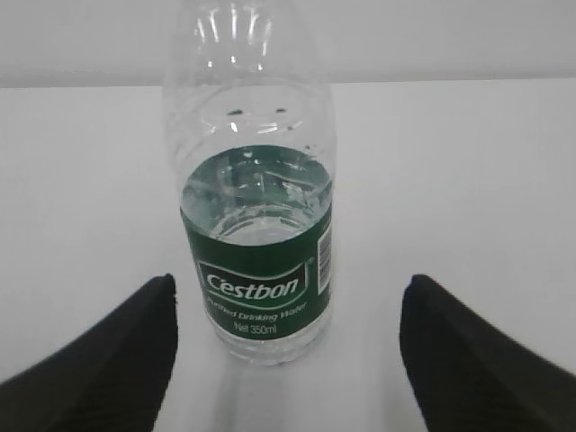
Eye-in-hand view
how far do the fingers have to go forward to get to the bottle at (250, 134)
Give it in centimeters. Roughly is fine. 24 centimeters
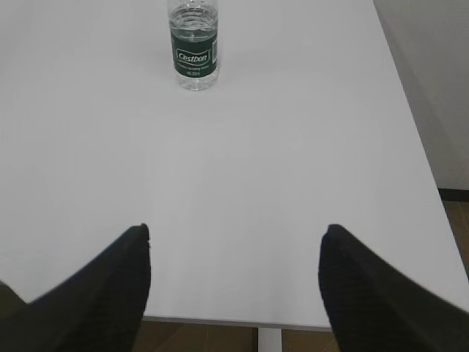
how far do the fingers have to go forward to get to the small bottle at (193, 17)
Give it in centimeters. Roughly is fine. 35 centimeters
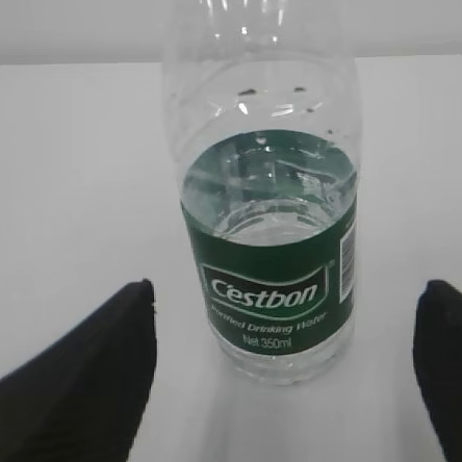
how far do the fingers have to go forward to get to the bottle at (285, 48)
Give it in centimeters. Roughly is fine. 35 centimeters
